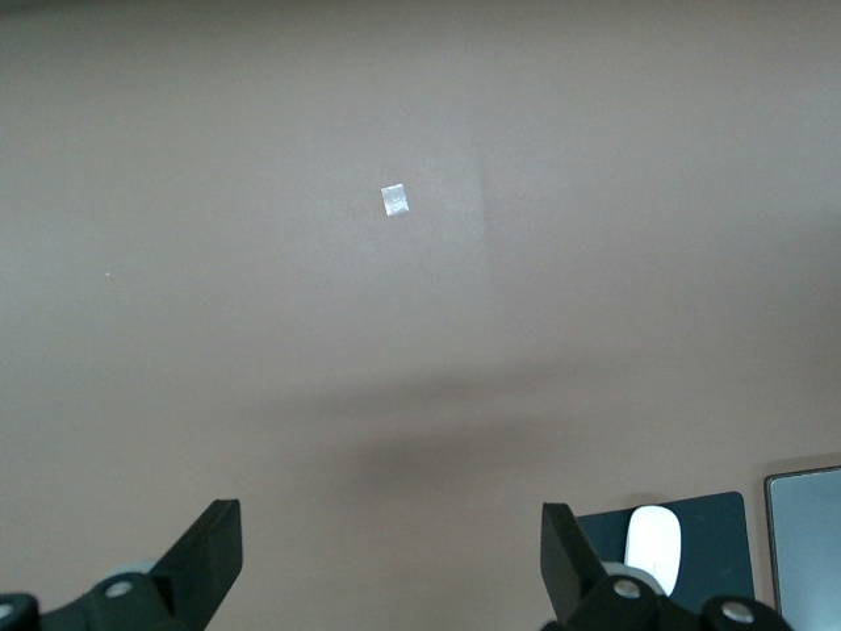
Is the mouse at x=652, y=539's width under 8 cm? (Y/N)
Y
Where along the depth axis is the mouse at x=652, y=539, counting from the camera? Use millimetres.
563 mm
